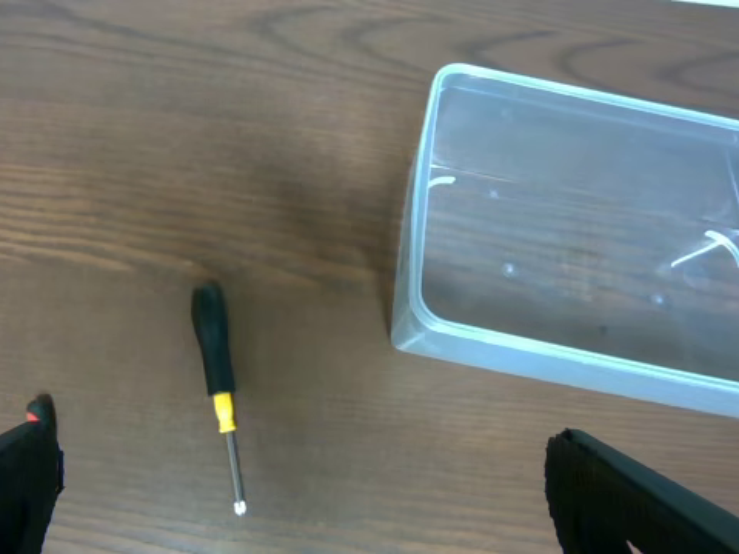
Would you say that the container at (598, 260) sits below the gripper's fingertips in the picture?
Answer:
no
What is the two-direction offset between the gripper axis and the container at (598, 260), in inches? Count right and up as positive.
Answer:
9.1, -3.4
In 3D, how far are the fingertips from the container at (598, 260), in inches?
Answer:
14.9
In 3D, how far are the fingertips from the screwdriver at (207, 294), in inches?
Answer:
10.3
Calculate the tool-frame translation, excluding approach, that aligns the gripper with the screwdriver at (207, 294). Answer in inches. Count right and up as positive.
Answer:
-2.7, -3.6
